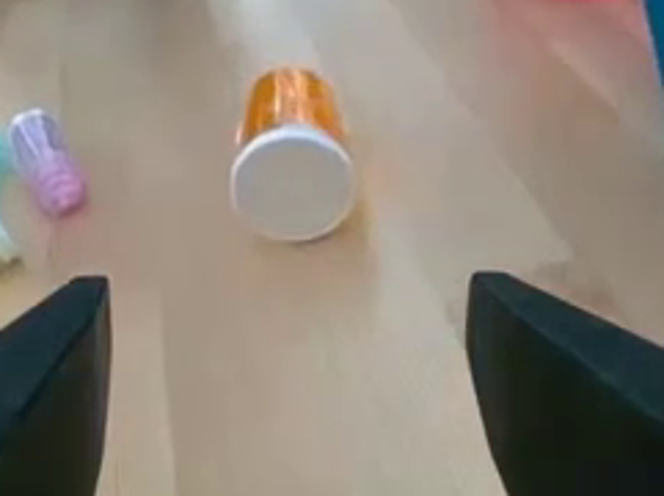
A grasp on the orange bottle at pixel (293, 180) requires a jaw opening of about 38 mm.
For the orange bottle at pixel (293, 180) versus the pink-tinted bottle at pixel (48, 172), closer to the camera is the orange bottle.
